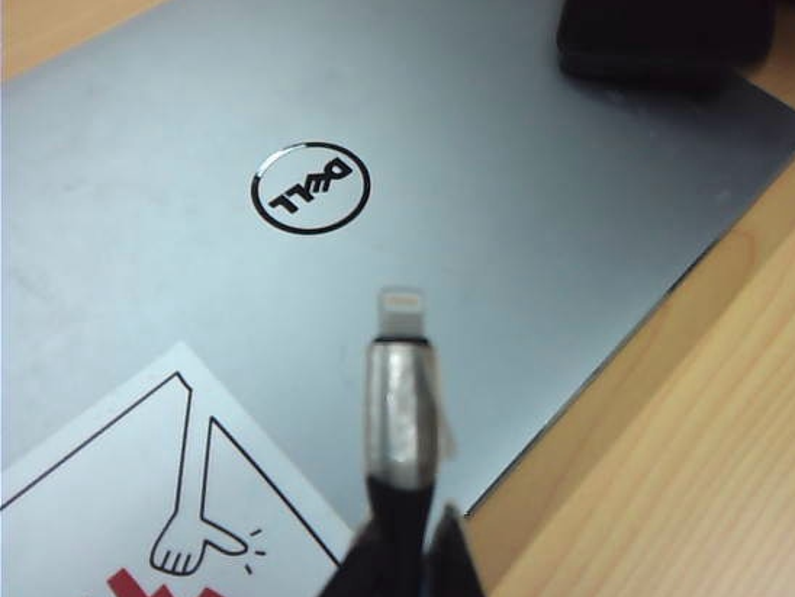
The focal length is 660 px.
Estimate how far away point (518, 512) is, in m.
0.196
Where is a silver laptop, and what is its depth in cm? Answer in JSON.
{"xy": [350, 118], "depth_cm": 24.5}
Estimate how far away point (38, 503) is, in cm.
17.1
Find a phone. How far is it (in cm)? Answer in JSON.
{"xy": [656, 9], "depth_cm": 26.8}
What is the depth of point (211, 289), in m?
0.205
